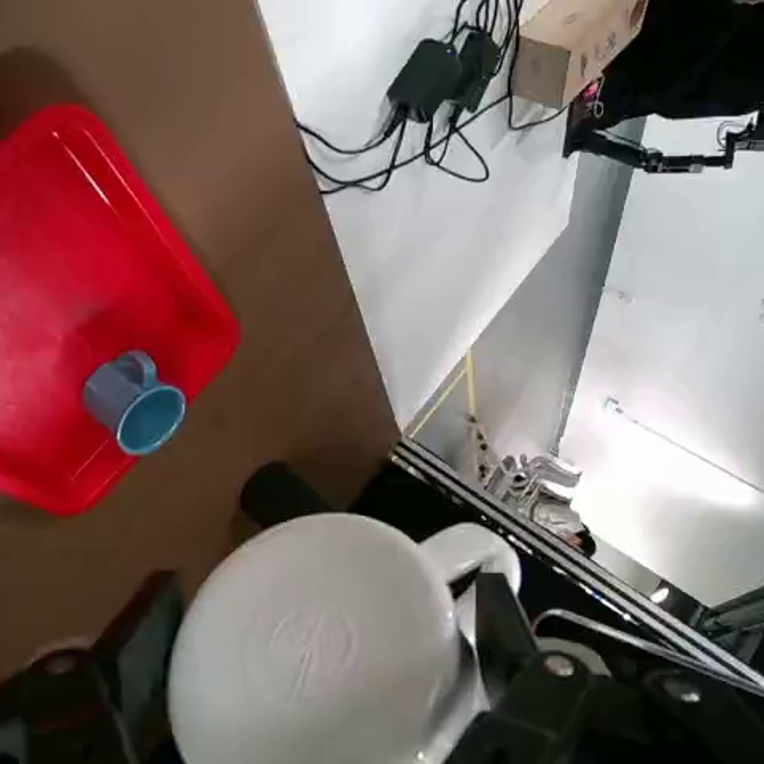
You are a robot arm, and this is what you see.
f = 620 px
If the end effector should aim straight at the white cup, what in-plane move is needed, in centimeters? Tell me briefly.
Translate 0.0 cm to the left and 0.1 cm down.
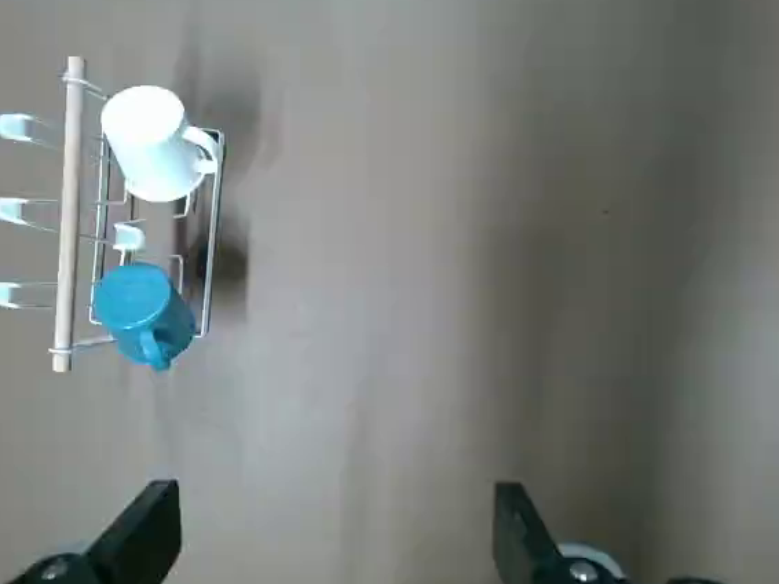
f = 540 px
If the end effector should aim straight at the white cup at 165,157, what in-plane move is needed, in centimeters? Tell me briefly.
Translate 16.4 cm to the left and 14.5 cm up.
